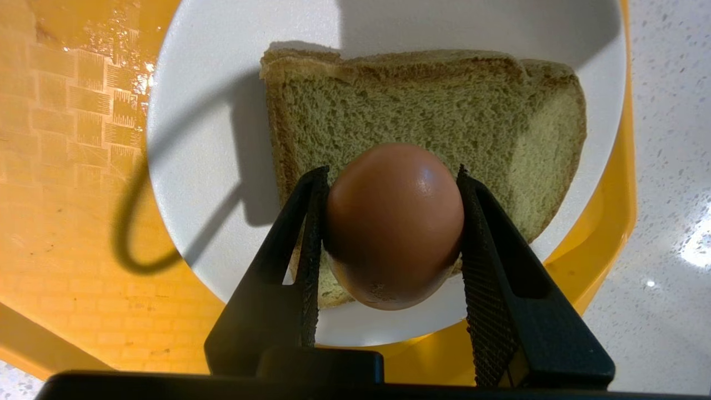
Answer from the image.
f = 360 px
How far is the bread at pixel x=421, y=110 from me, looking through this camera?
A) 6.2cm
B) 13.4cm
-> B)
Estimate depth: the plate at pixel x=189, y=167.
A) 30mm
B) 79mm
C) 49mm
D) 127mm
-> D)
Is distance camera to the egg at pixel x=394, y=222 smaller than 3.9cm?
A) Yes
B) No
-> B)
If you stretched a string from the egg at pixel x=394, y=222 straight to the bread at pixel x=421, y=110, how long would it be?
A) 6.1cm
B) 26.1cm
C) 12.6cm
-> A)
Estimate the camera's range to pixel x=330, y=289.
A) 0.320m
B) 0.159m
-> B)
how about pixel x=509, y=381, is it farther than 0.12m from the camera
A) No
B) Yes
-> A)
